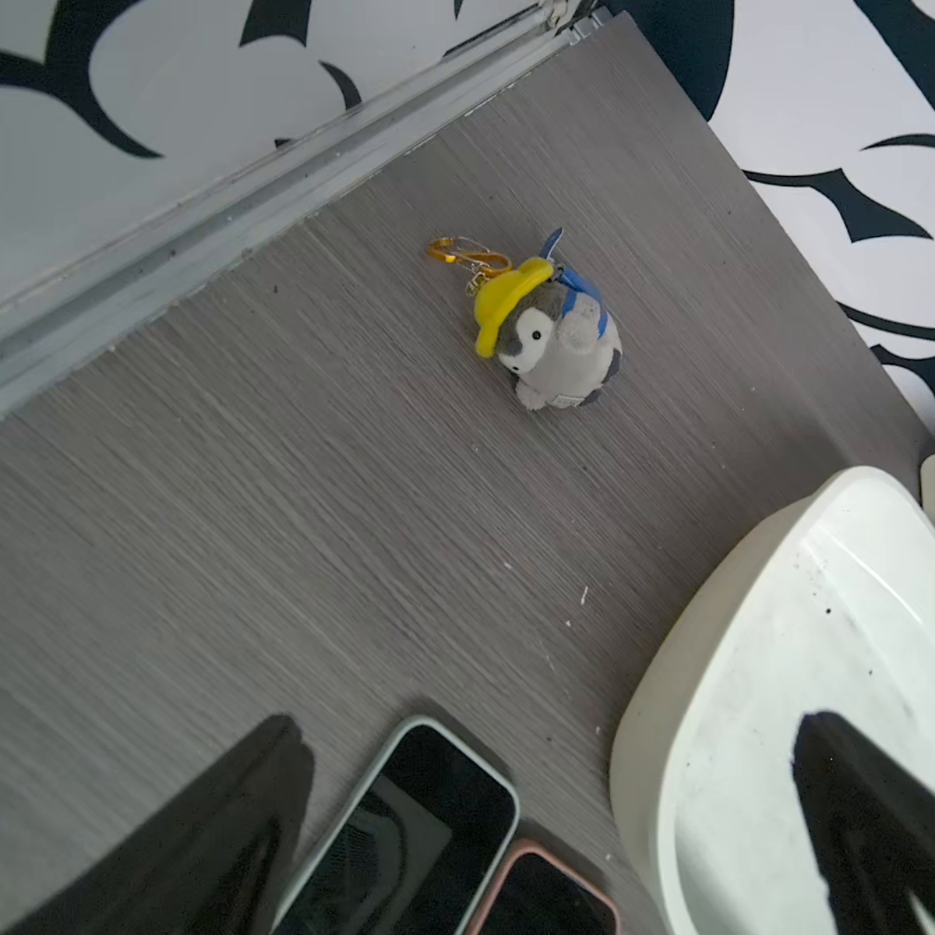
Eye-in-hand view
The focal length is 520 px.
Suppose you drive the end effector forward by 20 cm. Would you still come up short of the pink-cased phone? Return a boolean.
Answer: False
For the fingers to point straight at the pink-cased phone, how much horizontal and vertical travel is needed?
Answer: Left: 0.5 cm, down: 18.4 cm
